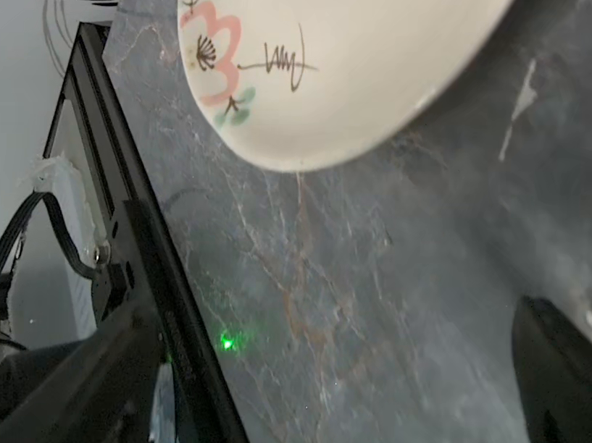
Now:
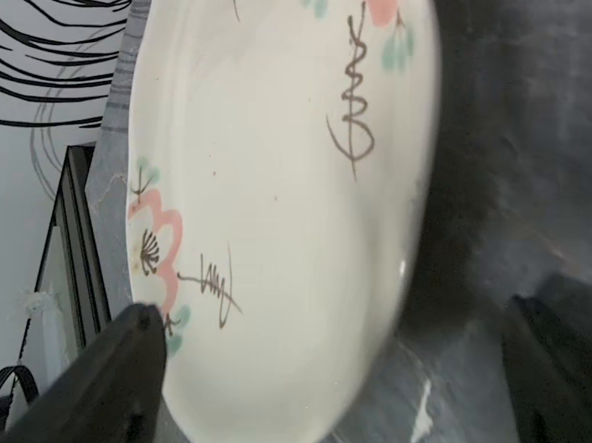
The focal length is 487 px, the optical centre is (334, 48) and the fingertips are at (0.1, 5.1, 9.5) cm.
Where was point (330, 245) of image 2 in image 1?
out of view
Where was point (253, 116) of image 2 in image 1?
out of view
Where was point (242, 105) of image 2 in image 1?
out of view
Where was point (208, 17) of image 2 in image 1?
out of view
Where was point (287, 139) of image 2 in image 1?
out of view
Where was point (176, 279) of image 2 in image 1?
[237, 70]
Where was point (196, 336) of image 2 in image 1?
[264, 105]
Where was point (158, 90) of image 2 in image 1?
out of view
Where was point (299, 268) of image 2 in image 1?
[390, 6]
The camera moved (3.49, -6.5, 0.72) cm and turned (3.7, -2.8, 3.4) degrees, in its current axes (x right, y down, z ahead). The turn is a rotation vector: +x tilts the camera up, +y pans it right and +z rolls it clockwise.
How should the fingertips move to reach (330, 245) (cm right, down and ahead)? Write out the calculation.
Match in image 1: out of view, so can't triangulate
Depth by eye ≈ 13.4 cm
Right of the camera ≈ -0.1 cm
Down from the camera ≈ 5.0 cm
From the fingertips = (right, down, depth) − fingertips = (-0.1, 5.0, 13.4) − (0.1, 5.1, 9.5) = (-0.2, -0.1, 3.9) cm
Between the fingers? no
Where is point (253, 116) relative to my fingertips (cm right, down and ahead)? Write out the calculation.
Match in image 1: out of view, so can't triangulate
Depth by eye ≈ 18.0 cm
Right of the camera ≈ -3.0 cm
Down from the camera ≈ 2.3 cm
From the fingertips = (right, down, depth) − fingertips = (-3.0, 2.3, 18.0) − (0.1, 5.1, 9.5) = (-3.1, -2.8, 8.5) cm
Between the fingers? no
